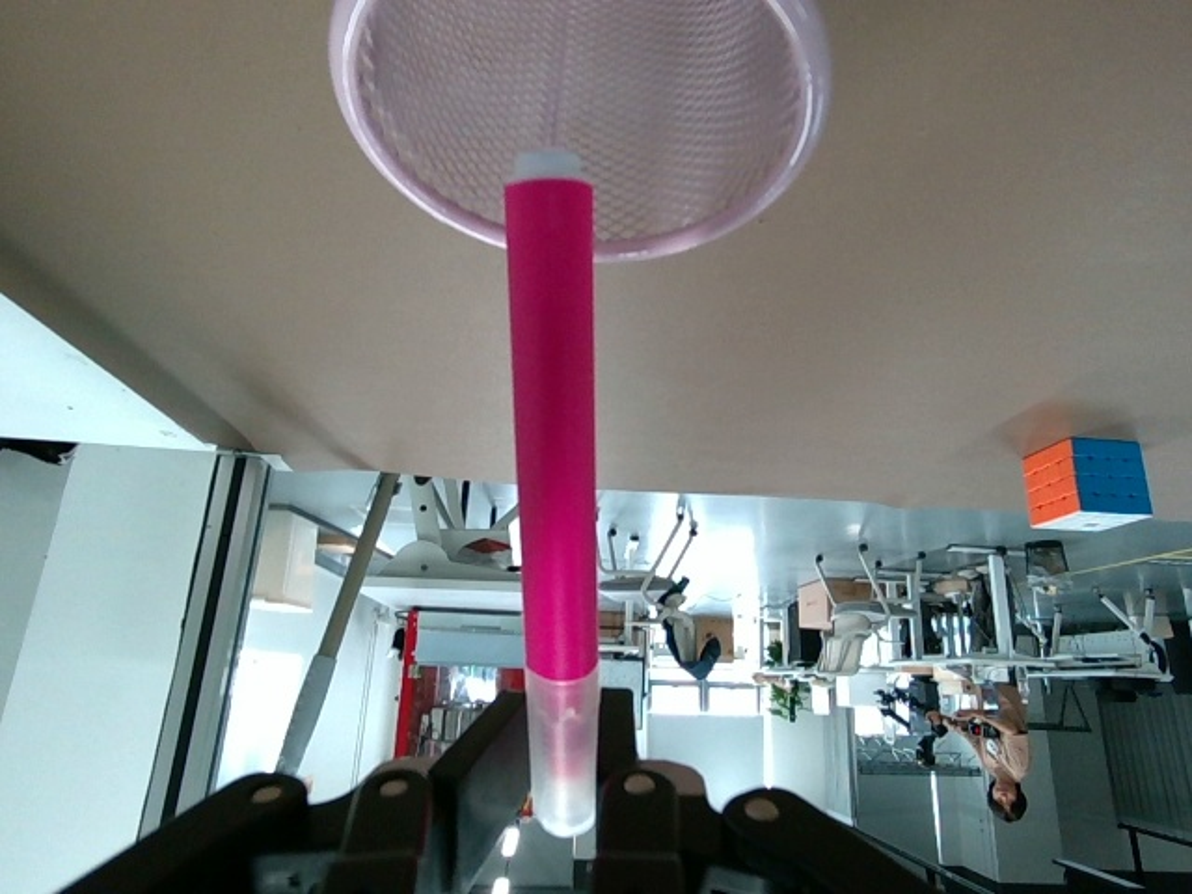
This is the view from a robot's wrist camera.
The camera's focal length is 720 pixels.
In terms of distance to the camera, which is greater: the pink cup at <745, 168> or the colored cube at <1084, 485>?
the colored cube
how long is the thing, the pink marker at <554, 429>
roughly 13 centimeters
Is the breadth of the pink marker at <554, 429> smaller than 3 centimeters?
yes
